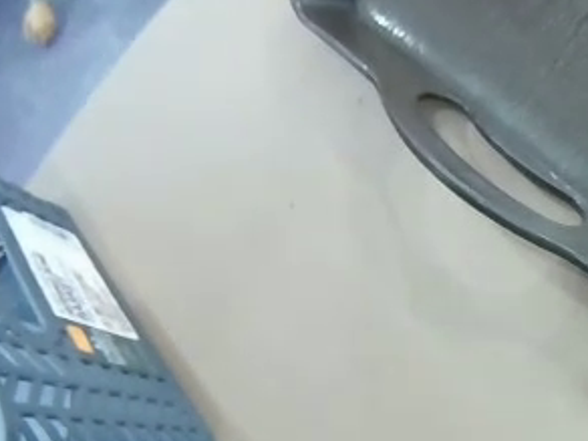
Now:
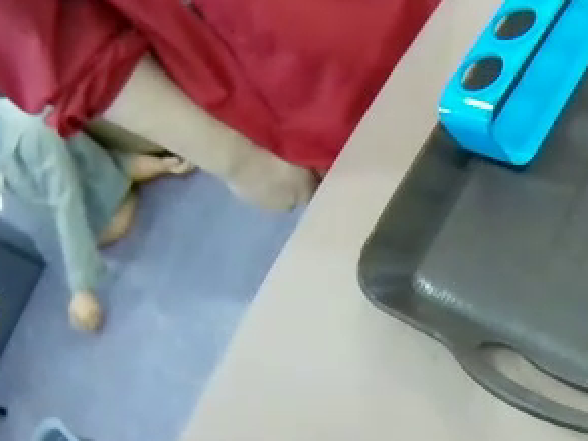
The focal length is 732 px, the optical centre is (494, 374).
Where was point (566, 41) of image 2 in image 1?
out of view
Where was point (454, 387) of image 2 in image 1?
[375, 144]
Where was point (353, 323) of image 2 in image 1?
[274, 42]
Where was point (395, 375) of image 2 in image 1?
[307, 115]
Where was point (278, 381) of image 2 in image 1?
[169, 100]
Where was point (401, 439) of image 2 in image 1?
[294, 197]
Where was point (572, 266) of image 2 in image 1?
[569, 27]
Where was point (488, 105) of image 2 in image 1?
out of view
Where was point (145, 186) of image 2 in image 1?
out of view
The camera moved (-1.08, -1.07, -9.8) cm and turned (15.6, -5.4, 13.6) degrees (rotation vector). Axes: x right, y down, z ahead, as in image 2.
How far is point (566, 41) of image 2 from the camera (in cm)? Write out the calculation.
Match in image 1: out of view, so can't triangulate
Depth by eye ≈ 40.8 cm
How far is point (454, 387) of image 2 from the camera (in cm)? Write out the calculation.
Match in image 1: (375, 144)
Lens distortion: too large to triangulate
Depth by eye ≈ 41.9 cm
